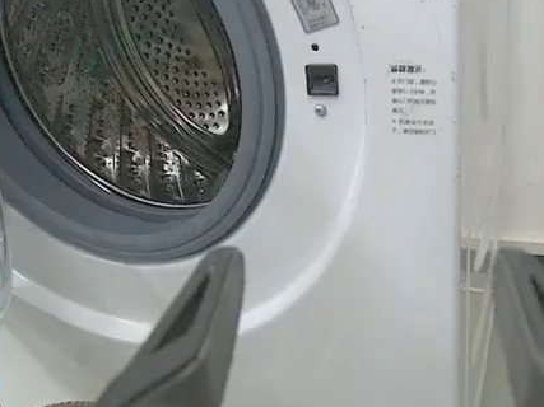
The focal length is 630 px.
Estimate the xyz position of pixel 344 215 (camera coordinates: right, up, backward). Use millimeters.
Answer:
(54, -9, -462)

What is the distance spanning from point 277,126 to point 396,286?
0.489 ft

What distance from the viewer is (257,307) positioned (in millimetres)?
544

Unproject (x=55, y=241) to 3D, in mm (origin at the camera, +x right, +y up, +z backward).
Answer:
(-202, -36, -620)

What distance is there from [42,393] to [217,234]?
12.94 inches

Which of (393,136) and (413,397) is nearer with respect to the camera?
(393,136)

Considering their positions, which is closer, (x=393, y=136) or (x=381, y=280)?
(x=393, y=136)

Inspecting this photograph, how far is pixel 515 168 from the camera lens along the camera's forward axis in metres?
0.927

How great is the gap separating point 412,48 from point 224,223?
0.717 ft

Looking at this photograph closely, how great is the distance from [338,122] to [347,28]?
0.065m

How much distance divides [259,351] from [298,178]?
16.7 centimetres

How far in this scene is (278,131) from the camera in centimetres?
47.2

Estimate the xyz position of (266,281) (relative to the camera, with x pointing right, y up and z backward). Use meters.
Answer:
(-0.004, -0.065, -0.530)

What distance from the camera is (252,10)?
1.419ft

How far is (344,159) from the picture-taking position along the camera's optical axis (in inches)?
17.77

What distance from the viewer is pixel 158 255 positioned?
57.3 cm

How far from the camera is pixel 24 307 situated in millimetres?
647

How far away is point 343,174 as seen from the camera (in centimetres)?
45.8

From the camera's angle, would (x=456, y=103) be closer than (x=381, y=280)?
Yes

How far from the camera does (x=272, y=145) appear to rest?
1.552 feet
